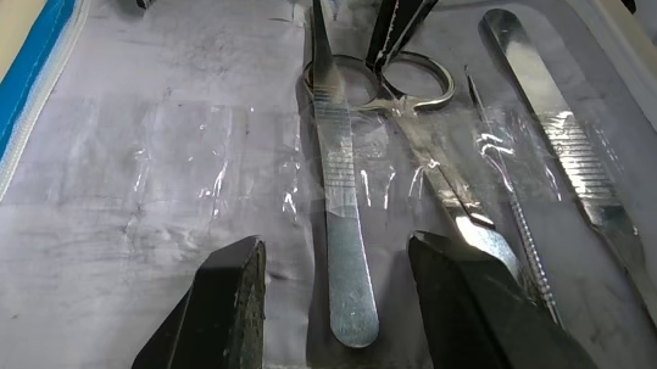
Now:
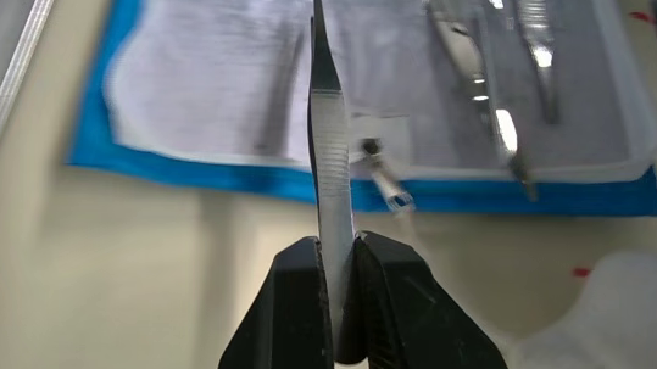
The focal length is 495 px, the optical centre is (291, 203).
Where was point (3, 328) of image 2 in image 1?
out of view
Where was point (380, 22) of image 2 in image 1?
[357, 205]
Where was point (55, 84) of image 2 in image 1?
out of view
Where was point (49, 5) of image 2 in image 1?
out of view
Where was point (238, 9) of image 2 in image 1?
[127, 193]
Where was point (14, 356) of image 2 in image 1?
out of view
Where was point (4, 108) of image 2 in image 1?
out of view
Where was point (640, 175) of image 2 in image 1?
out of view
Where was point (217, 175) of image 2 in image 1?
out of view
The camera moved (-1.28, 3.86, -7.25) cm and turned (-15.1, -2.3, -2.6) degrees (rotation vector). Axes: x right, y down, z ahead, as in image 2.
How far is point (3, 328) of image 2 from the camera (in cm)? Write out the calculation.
In image 1: out of view, so can't triangulate
Depth by eye ≈ 14.7 cm
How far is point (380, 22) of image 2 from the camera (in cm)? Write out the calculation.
In image 1: (357, 205)
Lens distortion: small
Without the rotation = (357, 205) rotated by (15.1, 2.3, 2.6) degrees = (383, 75)
Shift in y = 75 - 22 = 53 px
Pixels from centre = 75 - 203 = -128 px
Depth = (focal length · move down - pixels from centre · move ahead) / shift = (495 · 3.86 - (-128) · (-7.25)) / 53 = (1910.7 - 928) / 53 = 982.7 / 53 = 18.5 cm
